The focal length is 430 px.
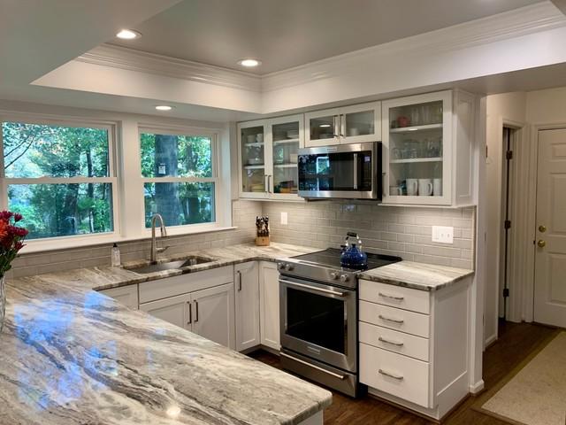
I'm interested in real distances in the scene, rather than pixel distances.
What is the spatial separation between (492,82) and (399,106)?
23.7 inches

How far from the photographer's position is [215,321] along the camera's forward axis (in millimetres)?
3432

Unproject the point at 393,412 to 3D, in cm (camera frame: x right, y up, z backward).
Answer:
(73, -132, -287)

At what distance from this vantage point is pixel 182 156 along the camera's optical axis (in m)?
3.99

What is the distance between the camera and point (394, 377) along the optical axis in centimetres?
280

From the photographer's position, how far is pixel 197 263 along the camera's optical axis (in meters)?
3.71

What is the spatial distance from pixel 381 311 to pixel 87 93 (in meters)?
2.34

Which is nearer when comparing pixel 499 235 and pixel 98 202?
pixel 98 202

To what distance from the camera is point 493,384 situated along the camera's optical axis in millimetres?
3191

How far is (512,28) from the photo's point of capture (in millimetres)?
2311

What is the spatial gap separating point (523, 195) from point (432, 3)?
2975 mm

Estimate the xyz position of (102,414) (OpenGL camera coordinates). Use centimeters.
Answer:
(-50, -55, -119)

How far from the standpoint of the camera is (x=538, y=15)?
221 cm

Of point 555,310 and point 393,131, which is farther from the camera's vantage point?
point 555,310

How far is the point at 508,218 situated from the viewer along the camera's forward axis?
14.7 feet

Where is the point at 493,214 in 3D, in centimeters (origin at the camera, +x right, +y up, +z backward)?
(196, -2, -403)

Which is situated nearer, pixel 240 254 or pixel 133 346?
pixel 133 346

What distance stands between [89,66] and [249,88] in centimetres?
132

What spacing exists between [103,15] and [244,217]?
2.95 m

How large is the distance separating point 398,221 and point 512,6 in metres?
1.66

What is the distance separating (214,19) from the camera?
2.31m

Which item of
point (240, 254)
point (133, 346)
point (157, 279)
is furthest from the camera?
point (240, 254)

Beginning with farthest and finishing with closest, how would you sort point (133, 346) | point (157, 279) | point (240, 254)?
point (240, 254) → point (157, 279) → point (133, 346)
